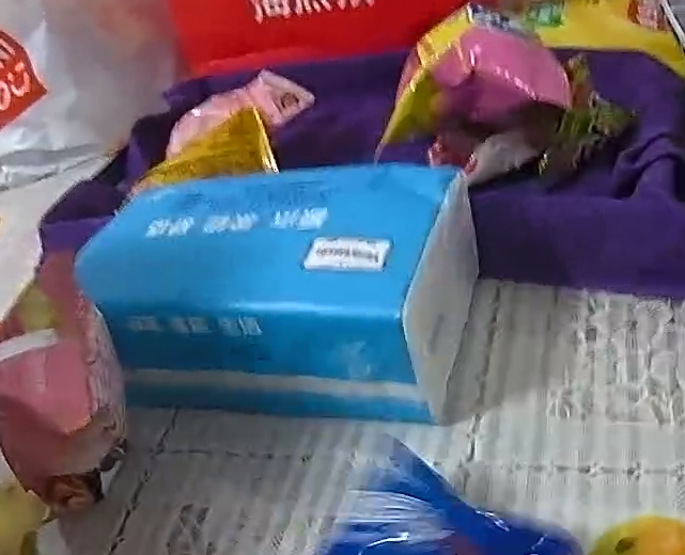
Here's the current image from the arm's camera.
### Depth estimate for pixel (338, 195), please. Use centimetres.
23.6

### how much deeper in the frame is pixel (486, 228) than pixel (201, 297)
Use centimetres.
4.8

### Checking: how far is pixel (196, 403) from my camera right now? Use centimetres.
25.3

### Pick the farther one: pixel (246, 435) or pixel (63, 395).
pixel (246, 435)

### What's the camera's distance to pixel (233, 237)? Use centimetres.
23.4

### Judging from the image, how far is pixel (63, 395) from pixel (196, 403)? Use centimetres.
7.1

